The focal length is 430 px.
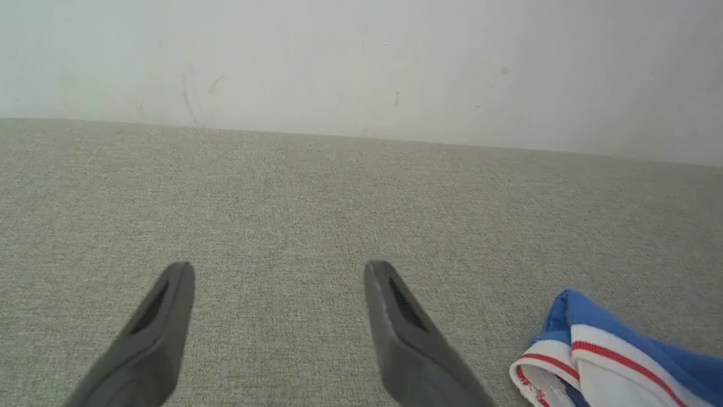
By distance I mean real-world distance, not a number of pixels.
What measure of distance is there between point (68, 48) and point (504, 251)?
52.1 cm

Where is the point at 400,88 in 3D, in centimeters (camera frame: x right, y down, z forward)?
(4.7, -14.6, 56.5)

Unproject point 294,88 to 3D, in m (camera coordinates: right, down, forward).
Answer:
(-0.086, -0.146, 0.545)

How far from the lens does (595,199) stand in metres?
0.380

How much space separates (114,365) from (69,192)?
0.266m

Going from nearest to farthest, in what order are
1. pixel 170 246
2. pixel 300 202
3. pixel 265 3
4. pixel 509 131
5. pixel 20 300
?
1. pixel 20 300
2. pixel 170 246
3. pixel 300 202
4. pixel 265 3
5. pixel 509 131

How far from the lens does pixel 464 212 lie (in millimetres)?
329

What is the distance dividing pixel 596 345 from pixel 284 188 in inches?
8.34

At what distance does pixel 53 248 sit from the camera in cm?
22.9

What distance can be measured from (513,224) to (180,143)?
0.283 m

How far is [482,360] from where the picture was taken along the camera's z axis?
0.221 m

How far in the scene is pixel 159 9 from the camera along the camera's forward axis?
46.5 centimetres

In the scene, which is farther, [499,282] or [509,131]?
[509,131]

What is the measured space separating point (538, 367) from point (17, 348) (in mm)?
247

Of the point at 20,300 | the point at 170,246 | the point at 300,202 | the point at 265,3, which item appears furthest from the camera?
the point at 265,3

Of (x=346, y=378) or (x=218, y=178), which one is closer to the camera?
(x=346, y=378)

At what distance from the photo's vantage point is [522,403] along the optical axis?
8.17 inches

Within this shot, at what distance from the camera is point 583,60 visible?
58.1 centimetres

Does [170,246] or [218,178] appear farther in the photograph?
[218,178]

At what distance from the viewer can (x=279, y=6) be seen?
0.484m

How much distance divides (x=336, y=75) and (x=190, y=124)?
7.92 inches

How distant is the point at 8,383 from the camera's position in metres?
0.163

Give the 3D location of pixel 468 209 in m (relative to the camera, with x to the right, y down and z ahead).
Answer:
(0.077, 0.005, 0.335)
